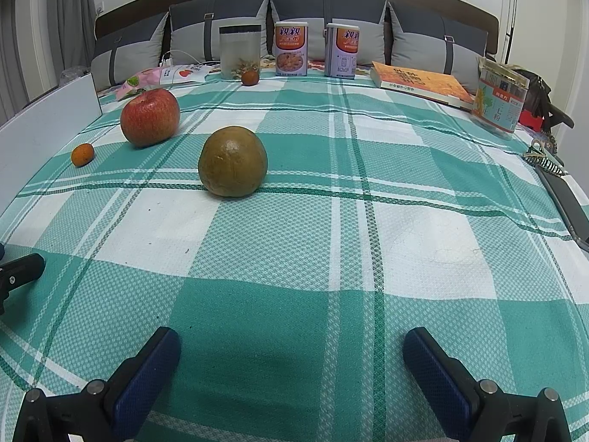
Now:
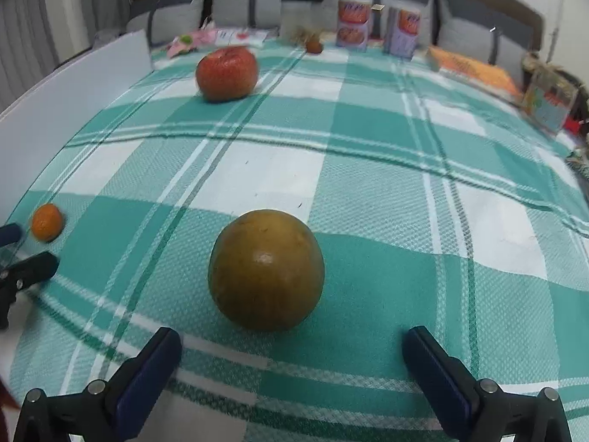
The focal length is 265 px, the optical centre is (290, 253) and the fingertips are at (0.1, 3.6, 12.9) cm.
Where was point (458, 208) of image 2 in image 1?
[371, 232]
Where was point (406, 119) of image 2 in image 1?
[328, 141]
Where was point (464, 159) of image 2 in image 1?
[390, 174]
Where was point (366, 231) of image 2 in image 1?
[247, 274]
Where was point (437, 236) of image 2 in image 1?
[337, 269]
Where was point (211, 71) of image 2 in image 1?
[130, 117]
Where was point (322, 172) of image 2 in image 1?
[217, 213]
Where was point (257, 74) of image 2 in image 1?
[178, 115]
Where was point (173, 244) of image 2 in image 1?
[78, 295]
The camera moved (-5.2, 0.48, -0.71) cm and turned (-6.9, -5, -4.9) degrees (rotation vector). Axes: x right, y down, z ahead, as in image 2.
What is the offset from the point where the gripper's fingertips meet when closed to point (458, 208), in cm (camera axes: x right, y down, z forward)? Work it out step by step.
In image 1: (371, 232)
Lens distortion: too large to triangulate
Estimated depth ≈ 15.4 cm
Right of the camera ≈ 11.6 cm
Down from the camera ≈ -3.1 cm
Offset = (right, down, depth) - fingertips = (11.6, -3.1, 15.4) - (0.1, 3.6, 12.9) = (11.5, -6.7, 2.5) cm
Is that point where the fingertips would close? no
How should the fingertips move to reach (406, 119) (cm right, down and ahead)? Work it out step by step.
In image 1: (328, 141)
Lens distortion: too large to triangulate
Estimated depth ≈ 22.2 cm
Right of the camera ≈ 11.7 cm
Down from the camera ≈ -13.4 cm
Offset = (right, down, depth) - fingertips = (11.7, -13.4, 22.2) - (0.1, 3.6, 12.9) = (11.6, -17.0, 9.3) cm
Is that point where the fingertips would close? no
